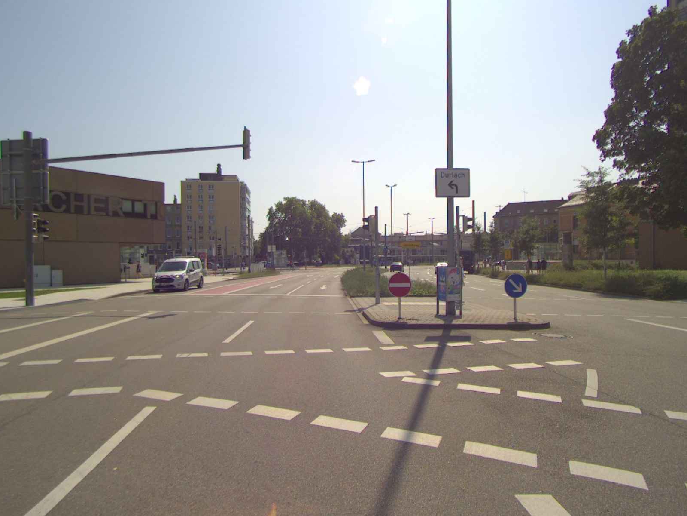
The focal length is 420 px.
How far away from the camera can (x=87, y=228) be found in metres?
28.7

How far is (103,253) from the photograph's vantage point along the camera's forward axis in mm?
29526

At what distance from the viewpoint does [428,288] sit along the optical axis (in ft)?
63.7

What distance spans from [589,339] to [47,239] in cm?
3031

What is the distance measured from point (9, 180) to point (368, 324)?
15.0 meters

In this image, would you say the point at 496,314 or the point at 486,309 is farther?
the point at 486,309

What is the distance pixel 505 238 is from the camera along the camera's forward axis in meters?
42.9

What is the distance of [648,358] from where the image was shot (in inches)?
271

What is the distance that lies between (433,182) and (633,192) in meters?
23.0

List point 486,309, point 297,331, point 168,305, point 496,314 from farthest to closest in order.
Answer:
point 168,305 → point 486,309 → point 496,314 → point 297,331

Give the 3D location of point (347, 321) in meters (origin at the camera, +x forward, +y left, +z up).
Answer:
(10.37, -0.08, -1.50)

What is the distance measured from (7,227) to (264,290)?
58.2 feet

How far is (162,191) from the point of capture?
33.3 metres

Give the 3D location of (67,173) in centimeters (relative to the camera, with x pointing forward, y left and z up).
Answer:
(2773, 1848, 541)

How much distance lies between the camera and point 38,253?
26381 millimetres

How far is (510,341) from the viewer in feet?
26.1

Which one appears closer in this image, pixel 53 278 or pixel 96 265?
pixel 53 278

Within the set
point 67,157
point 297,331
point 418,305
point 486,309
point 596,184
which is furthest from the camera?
point 596,184

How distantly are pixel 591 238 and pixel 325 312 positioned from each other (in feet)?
63.5

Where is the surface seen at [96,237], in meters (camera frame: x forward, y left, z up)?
(29.15, 17.34, 1.38)

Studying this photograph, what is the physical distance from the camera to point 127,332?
826 cm

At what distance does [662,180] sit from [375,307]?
19688 mm
